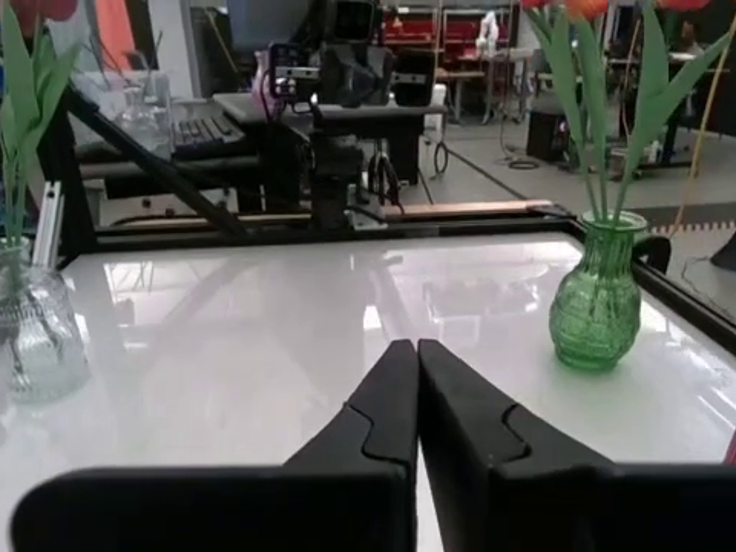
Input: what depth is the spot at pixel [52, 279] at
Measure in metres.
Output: 0.415 m
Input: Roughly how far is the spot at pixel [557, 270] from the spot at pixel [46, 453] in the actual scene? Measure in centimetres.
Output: 57.3 cm
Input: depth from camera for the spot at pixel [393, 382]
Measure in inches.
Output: 3.2 in
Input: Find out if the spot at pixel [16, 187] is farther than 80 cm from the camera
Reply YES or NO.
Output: NO
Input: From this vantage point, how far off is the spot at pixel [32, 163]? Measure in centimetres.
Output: 38.6 cm
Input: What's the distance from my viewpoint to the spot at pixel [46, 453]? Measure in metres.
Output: 0.361 m
